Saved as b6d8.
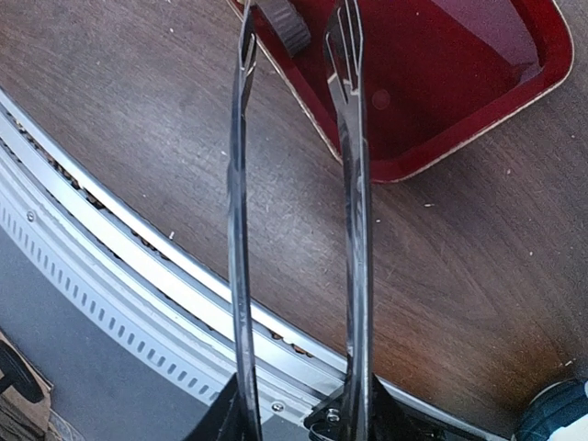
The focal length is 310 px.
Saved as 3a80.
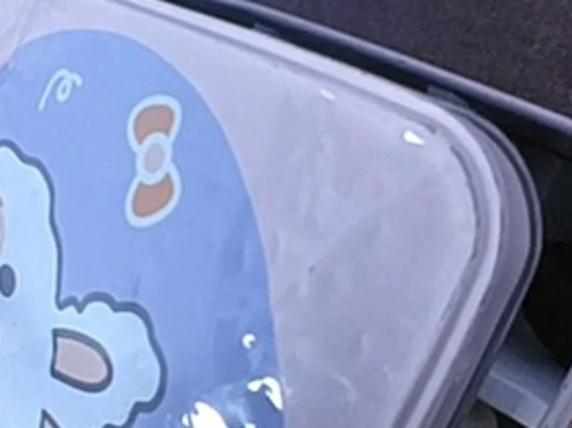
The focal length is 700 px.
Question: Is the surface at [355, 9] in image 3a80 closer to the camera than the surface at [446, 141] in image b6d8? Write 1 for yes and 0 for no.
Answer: 0

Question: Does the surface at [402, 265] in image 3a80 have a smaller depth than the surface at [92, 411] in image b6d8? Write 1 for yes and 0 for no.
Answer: 1

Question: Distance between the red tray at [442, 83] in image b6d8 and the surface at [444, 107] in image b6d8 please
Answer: ~0.014 metres

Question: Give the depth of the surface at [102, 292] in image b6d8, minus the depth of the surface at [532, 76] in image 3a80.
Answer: 0.058 metres

